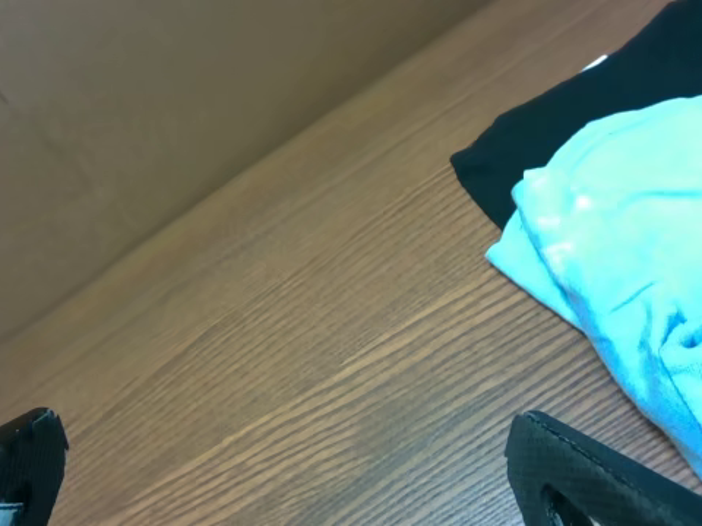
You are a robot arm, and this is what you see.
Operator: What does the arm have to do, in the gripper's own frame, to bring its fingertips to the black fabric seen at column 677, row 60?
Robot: right: 0.283 m, then up: 0.062 m, then forward: 0.301 m
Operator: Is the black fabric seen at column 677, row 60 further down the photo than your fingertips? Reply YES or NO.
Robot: NO
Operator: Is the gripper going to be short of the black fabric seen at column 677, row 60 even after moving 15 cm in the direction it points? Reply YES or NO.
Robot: YES
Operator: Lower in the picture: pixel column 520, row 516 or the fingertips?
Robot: pixel column 520, row 516
